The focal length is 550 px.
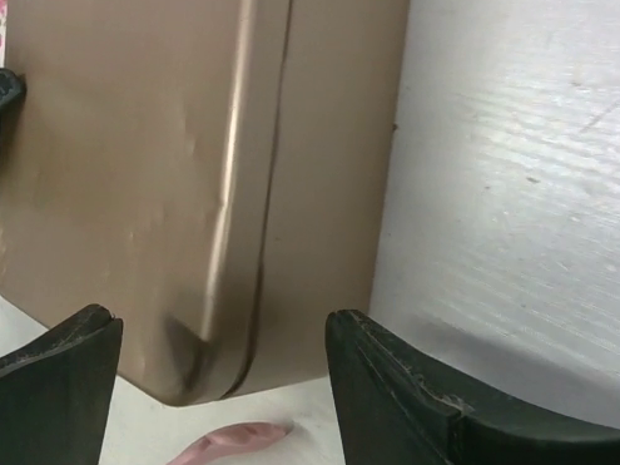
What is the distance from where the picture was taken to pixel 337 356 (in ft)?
0.461

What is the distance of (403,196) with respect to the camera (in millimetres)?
179

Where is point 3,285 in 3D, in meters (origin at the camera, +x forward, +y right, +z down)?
(0.235, -0.143, 0.024)

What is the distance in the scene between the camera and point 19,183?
0.229 metres

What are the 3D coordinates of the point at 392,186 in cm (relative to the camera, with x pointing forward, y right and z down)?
(18.2, 2.6, -1.5)

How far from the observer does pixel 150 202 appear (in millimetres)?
162

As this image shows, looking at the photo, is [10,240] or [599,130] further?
[10,240]

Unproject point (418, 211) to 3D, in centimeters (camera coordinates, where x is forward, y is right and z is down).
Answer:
(17.5, 3.3, -0.6)

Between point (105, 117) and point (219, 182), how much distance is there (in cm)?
6.8

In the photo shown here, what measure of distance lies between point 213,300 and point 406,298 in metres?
0.065

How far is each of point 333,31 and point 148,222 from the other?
7.7cm

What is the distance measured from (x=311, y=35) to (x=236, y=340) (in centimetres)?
8.6

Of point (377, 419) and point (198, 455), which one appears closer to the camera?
point (377, 419)

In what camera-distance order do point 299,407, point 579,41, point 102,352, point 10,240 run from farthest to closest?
point 10,240, point 299,407, point 579,41, point 102,352

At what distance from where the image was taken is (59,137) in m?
0.206

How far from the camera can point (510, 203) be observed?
0.517 feet

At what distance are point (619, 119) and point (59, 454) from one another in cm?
14.6

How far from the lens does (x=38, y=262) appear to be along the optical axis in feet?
0.697

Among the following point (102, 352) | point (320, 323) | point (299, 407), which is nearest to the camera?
point (102, 352)

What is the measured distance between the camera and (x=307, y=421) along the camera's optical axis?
0.201 metres

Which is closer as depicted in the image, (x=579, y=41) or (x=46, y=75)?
(x=579, y=41)

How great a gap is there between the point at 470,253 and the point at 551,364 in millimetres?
36

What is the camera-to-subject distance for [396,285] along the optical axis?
0.179m
